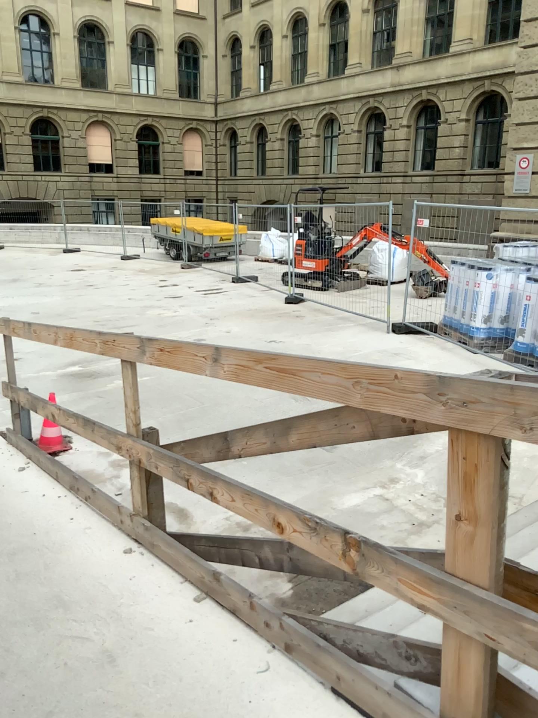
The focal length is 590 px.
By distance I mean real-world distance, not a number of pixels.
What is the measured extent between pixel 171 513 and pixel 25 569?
144 centimetres

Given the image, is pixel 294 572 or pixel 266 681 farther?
pixel 294 572

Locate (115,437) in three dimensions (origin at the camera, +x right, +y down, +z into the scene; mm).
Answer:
(-786, 408, 3000)

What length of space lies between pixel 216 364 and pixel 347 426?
54cm

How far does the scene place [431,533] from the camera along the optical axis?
4023mm

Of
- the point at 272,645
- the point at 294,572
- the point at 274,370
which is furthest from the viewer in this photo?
the point at 294,572

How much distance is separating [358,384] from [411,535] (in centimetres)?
271

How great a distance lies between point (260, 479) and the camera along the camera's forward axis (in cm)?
477

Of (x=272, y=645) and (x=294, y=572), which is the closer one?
(x=272, y=645)

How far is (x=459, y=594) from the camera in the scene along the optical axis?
1436 mm

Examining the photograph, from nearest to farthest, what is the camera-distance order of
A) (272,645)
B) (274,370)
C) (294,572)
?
(274,370) → (272,645) → (294,572)

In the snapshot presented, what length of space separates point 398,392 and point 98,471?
3.77 metres

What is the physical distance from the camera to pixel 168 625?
2.32 metres

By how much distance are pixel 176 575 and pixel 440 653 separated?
4.25ft

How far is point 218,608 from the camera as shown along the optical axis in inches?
95.0

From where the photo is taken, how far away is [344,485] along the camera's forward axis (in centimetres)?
459

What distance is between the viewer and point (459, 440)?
1.40 meters

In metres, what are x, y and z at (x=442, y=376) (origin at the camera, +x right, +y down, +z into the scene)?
(0.41, 0.05, 1.41)

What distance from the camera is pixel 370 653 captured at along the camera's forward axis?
2.00 meters

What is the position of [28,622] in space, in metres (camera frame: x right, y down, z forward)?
(-0.99, 1.08, 2.42)

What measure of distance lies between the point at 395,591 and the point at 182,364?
1170mm

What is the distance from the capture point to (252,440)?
2344mm
